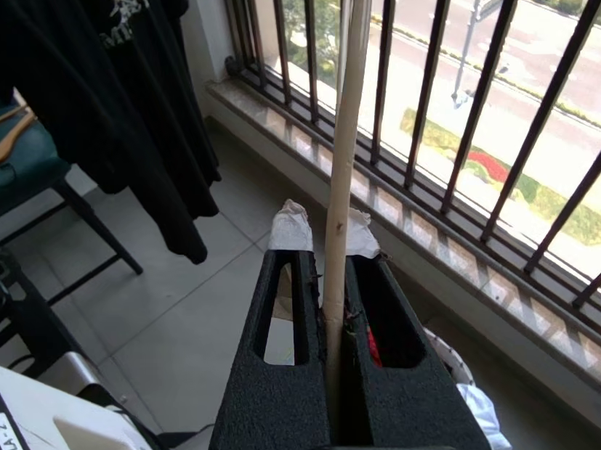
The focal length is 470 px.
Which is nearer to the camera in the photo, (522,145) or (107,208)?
(522,145)

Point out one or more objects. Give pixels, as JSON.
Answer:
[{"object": "hanger", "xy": [0, 152]}]

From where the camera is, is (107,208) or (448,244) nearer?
(448,244)

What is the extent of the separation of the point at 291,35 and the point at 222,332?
3.032 feet

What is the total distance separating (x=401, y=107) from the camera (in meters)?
1.22

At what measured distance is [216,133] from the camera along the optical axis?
194.7cm

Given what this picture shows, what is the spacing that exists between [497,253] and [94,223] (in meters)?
1.12

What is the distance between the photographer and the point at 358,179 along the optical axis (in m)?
1.41

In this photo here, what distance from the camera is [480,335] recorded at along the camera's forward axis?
130.1cm

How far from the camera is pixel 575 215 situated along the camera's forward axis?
998 millimetres

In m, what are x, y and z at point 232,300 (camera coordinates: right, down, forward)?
(-0.224, 0.247, 1.526)

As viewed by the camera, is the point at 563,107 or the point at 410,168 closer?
the point at 563,107

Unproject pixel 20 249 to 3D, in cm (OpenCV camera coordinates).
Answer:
(-105.4, 9.1, 172.2)

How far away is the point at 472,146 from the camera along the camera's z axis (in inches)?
43.49

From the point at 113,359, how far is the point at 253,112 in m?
0.94

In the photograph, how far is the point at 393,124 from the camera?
1288 mm

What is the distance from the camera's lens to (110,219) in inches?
69.43

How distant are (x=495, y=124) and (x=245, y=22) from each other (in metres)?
0.91
